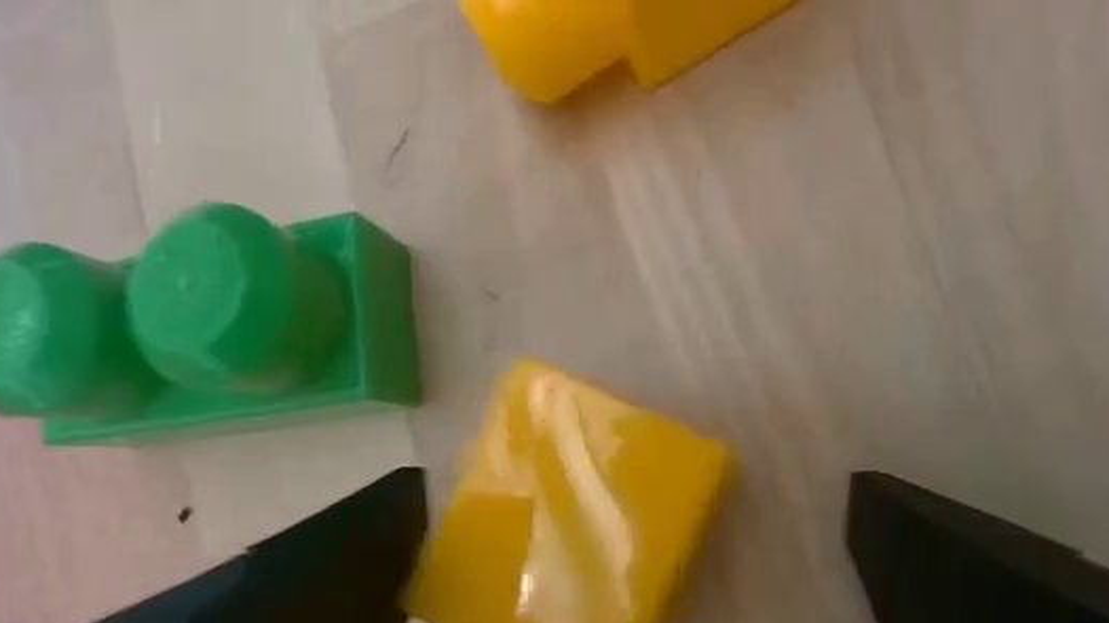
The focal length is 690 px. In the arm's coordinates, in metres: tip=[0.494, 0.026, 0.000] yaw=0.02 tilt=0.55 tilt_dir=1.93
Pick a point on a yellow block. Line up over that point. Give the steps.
Yellow block: pixel (562, 554)
Where the gripper would land: (647, 505)
Error right in the picture ≈ -0.007 m
Error up in the picture ≈ -0.006 m
Picture right, in the arm's axes = (cos(yaw), sin(yaw)) = (cos(0.02), sin(0.02)) = (1.000, 0.020)
Picture up, in the arm's axes = (-sin(yaw), cos(yaw)) = (-0.020, 1.000)
Move = error right × picture right + error up × picture up = -0.007 × (1.000, 0.020) + (-0.006) × (-0.020, 1.000) = (-0.007, -0.006) m
Goal = tip + move = (0.494, 0.026) + (-0.007, -0.006) = (0.487, 0.020) m
Distance to move = √((-0.007)² + (-0.006)²) = 0.009 m
Lined up before moving (within 0.02 m)? 0.009 < 0.02, so yes
